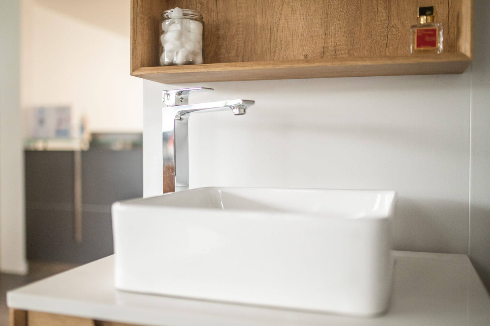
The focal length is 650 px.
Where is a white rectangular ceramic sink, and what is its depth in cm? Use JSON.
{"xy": [259, 246], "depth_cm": 111.4}
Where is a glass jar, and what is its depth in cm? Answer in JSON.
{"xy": [182, 37], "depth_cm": 152.1}
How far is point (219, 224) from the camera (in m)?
1.130
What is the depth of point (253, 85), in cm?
161.7
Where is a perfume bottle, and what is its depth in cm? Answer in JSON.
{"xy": [426, 33], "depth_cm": 140.4}
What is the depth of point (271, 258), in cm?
111.1
